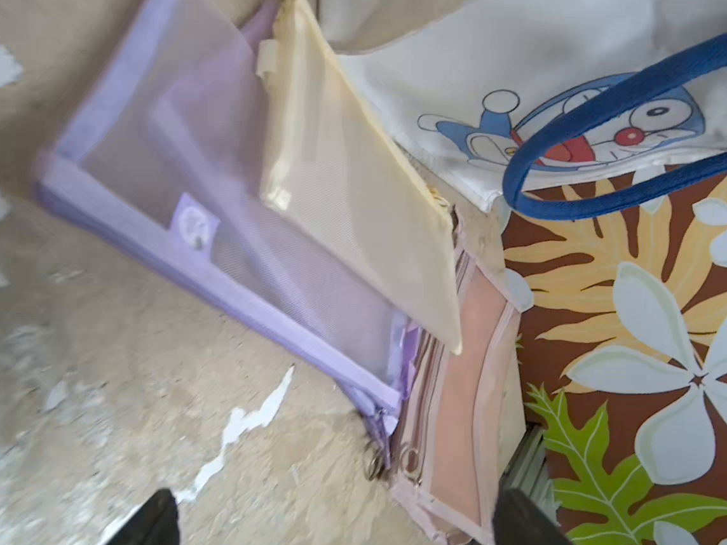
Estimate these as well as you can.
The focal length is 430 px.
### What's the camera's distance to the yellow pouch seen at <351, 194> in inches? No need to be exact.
I'd say 9 in.

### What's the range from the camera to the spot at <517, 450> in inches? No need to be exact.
It's roughly 21 in from the lens.

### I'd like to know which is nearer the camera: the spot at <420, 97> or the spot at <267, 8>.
The spot at <267, 8> is in front.

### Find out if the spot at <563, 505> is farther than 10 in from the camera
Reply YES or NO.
YES.

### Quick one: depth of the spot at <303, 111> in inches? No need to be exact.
I'd say 8 in.

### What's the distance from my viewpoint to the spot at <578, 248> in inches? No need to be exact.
23 in or so.

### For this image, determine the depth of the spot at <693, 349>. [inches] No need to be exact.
That's 21 in.

